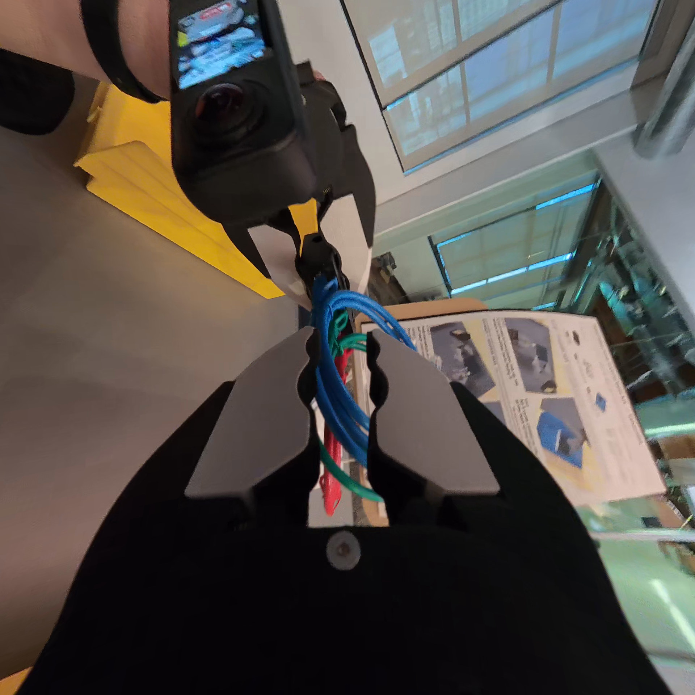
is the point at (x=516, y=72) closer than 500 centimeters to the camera yes
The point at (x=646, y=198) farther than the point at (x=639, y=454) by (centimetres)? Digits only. 195
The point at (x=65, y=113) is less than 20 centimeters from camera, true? no
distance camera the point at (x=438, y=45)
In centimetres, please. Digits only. 226
